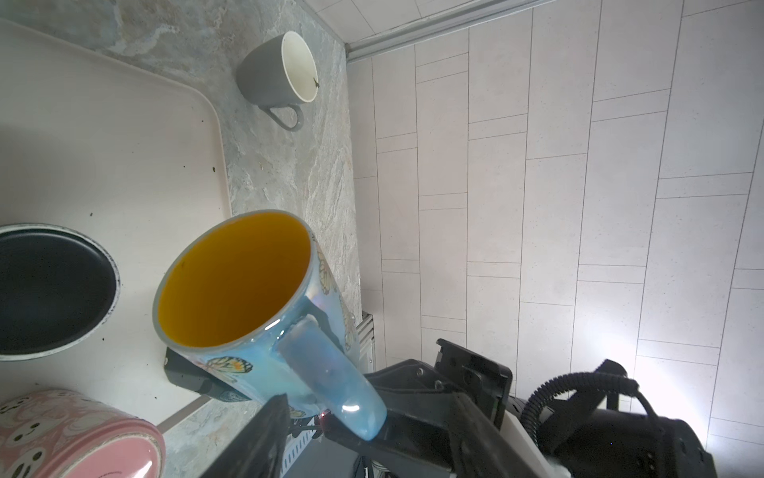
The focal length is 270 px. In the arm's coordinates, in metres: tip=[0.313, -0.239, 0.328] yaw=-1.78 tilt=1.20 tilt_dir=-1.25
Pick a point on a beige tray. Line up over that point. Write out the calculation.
Beige tray: pixel (112, 145)
Spot straight below the gripper: (239, 379)
Offset right in the picture ≈ 0.057 m (as if seen from straight overhead; perspective puts the point's pixel left of the landing spot)
Offset up in the picture ≈ 0.162 m
Picture right, in the arm's axes = (cos(yaw), sin(yaw)) = (cos(-1.78), sin(-1.78)) = (-0.208, -0.978)
Picture up, in the arm's axes = (-sin(yaw), cos(yaw)) = (0.978, -0.208)
Move = offset right · picture right + offset up · picture up = 0.057 · (-0.208, -0.978) + 0.162 · (0.978, -0.208) = (0.147, -0.089) m
New position = tip + move = (0.313, -0.239) + (0.147, -0.089) = (0.460, -0.328) m
Length of the move = √(0.147² + (-0.089)²) = 0.172 m
Lined up before the move (within 0.02 m)? 0.172 ≥ 0.02, so no
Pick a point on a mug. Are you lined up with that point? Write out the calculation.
Mug: pixel (277, 75)
Spot straight below the gripper: (239, 379)
Offset right in the picture ≈ 0.193 m
Offset up in the picture ≈ 0.287 m
Picture right, in the arm's axes = (cos(yaw), sin(yaw)) = (cos(-1.78), sin(-1.78)) = (-0.208, -0.978)
Picture up, in the arm's axes = (-sin(yaw), cos(yaw)) = (0.978, -0.208)
Move = offset right · picture right + offset up · picture up = 0.193 · (-0.208, -0.978) + 0.287 · (0.978, -0.208) = (0.241, -0.248) m
New position = tip + move = (0.313, -0.239) + (0.241, -0.248) = (0.554, -0.487) m
Length of the move = √(0.241² + (-0.248)²) = 0.346 m
Lined up (within 0.02 m)? 0.346 ≥ 0.02, so no
